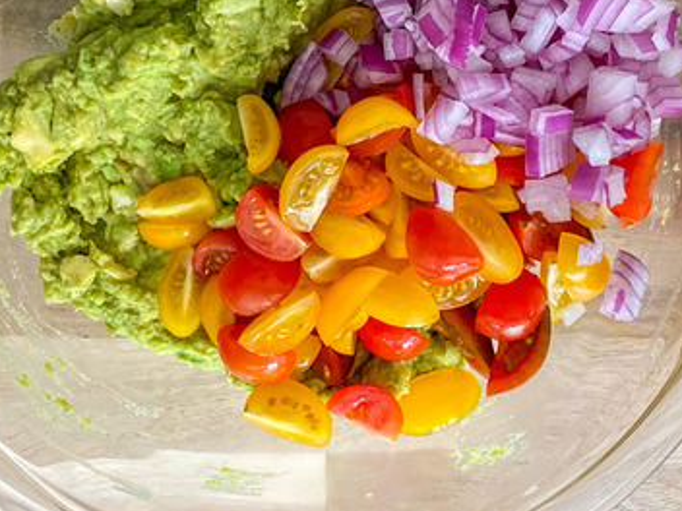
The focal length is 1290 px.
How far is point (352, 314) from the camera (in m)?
0.299
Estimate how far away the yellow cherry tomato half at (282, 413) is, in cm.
31.0
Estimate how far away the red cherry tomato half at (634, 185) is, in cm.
30.8
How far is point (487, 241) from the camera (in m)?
0.300
